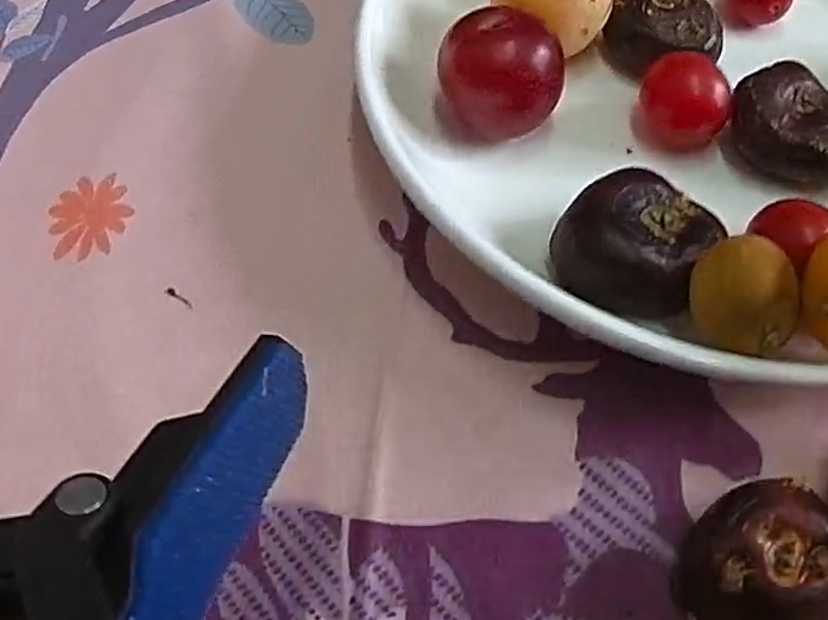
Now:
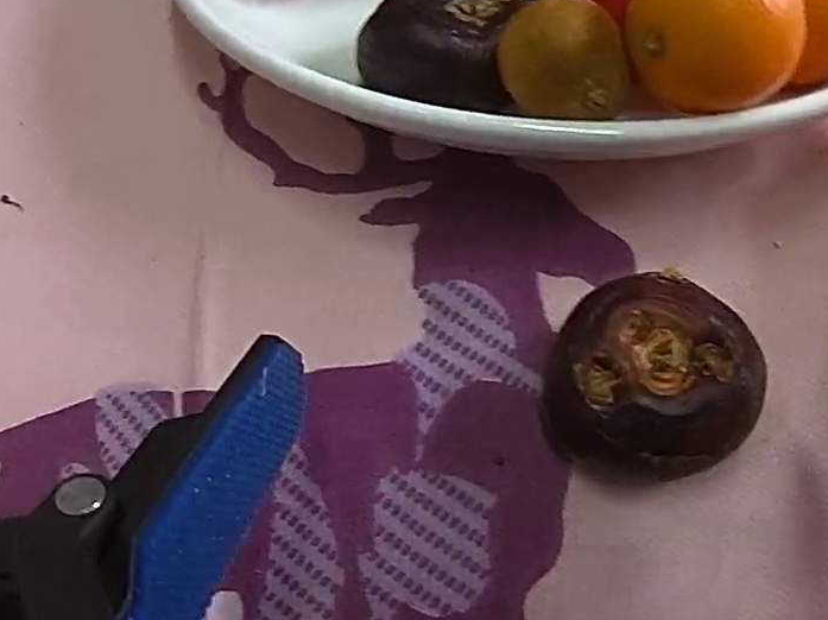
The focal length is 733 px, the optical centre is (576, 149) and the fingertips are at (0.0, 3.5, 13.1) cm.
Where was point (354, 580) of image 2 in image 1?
out of view
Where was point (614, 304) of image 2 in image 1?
[754, 508]
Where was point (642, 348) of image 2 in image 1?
[771, 545]
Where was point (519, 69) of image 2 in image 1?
[710, 310]
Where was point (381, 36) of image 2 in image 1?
[578, 236]
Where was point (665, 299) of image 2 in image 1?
[794, 507]
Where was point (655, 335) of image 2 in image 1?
[782, 536]
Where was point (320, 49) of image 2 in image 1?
[506, 220]
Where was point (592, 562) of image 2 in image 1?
out of view
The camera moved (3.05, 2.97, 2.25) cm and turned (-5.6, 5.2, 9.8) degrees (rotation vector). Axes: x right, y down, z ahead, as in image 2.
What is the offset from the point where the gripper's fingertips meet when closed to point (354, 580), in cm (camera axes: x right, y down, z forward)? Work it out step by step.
Match in image 1: out of view, so can't triangulate
Estimated depth ≈ 11.5 cm
Right of the camera ≈ -4.1 cm
Down from the camera ≈ 8.0 cm
From the fingertips = (right, down, depth) − fingertips = (-4.1, 8.0, 11.5) − (0.0, 3.5, 13.1) = (-4.1, 4.5, -1.6) cm
Between the fingers? no
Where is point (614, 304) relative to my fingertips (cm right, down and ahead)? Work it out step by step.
Match in image 1: (754, 508)
Lens distortion: too large to triangulate
Estimated depth ≈ 13.3 cm
Right of the camera = (x − centre x) × depth ÷ focal length = (614 − 576) × 13.3 ÷ 733 = 0.7 cm
Down from the camera = (y − centre y) × depth ÷ focal length = (304 − 149) × 13.3 ÷ 733 = 2.8 cm
From the fingertips = (right, down, depth) − fingertips = (0.7, 2.8, 13.3) − (0.0, 3.5, 13.1) = (0.7, -0.7, 0.2) cm
Between the fingers? yes
